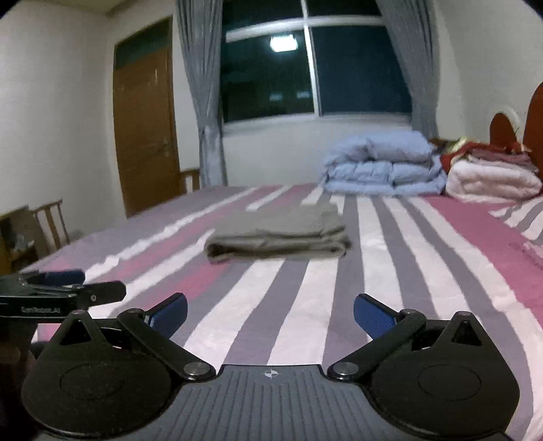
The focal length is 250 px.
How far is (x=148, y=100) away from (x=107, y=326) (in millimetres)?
2612

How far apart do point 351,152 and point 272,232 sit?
2.271 ft

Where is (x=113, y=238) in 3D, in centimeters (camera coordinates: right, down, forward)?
(-55.5, 1.0, 76.2)

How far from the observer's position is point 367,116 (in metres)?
1.745

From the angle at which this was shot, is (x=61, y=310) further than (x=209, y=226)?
No

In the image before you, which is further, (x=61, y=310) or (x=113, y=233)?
(x=113, y=233)

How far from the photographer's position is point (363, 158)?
100.2 cm

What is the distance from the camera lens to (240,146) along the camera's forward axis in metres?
2.024

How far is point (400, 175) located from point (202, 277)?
2.933 ft

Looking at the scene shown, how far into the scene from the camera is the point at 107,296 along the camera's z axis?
0.180 metres

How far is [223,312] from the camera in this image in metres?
0.336

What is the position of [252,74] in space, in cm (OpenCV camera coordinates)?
(-17.1, -139.0, 186.0)

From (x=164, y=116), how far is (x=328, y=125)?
1.476 metres

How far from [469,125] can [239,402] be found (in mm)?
2268

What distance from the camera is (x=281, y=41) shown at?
1696 mm

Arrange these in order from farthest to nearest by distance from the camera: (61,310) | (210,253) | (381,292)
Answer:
(210,253) > (381,292) > (61,310)

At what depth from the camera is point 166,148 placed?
6.906 feet

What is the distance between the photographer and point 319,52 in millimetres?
1672

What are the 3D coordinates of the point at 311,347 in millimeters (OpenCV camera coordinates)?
(43, 123, 259)

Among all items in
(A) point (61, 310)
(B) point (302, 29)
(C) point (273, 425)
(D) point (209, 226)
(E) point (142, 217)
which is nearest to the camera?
(C) point (273, 425)

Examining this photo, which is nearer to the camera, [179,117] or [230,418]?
[230,418]

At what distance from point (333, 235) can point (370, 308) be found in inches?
16.32

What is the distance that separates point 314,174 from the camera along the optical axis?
195.9cm
